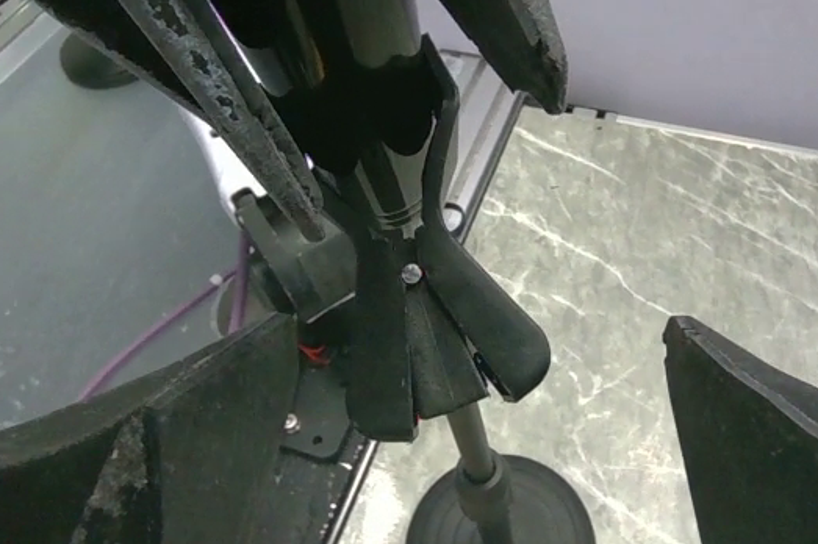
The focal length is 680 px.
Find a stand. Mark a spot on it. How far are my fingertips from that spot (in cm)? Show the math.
Where the fingertips would meet: pixel (477, 332), depth ≈ 14.9 cm
Stand: pixel (502, 543), depth ≈ 35.3 cm
Ahead = object depth − fingertip depth = 35.3 − 14.9 = 20.4 cm
Right of the fingertips ≈ 0.5 cm
Down from the fingertips ≈ 13.6 cm
Total distance = √(ahead² + right² + down²) = √(20.4² + 0.5² + 13.6²) = 24.5 cm
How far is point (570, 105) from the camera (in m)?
0.642
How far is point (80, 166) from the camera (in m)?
0.594
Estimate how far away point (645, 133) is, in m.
0.585
